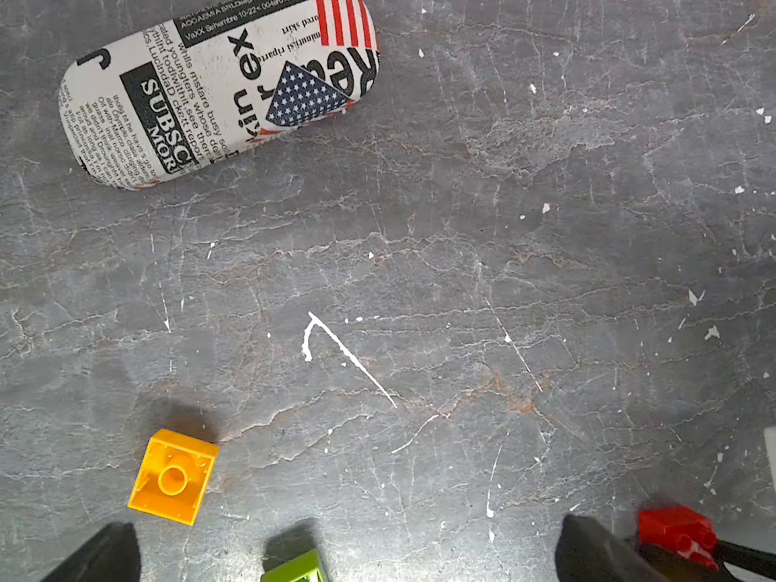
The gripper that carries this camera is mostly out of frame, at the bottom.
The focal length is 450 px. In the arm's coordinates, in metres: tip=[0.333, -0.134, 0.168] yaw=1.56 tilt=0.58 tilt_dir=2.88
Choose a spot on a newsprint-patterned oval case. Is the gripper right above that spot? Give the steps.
Newsprint-patterned oval case: pixel (218, 80)
Going straight down, the gripper lands at: (305, 423)
Gap right in the picture ≈ -0.044 m
Gap up in the picture ≈ 0.157 m
Picture right, in the arm's axes = (cos(yaw), sin(yaw)) = (cos(1.56), sin(1.56)) = (0.011, 1.000)
Picture up, in the arm's axes = (-sin(yaw), cos(yaw)) = (-1.000, 0.011)
Move = gap right × picture right + gap up × picture up = -0.044 × (0.011, 1.000) + 0.157 × (-1.000, 0.011) = (-0.157, -0.042) m
Target = tip + move = (0.333, -0.134) + (-0.157, -0.042) = (0.176, -0.176) m
Distance to move = √((-0.157)² + (-0.042)²) = 0.163 m
Lined up (within 0.02 m)? 0.163 ≥ 0.02, so no
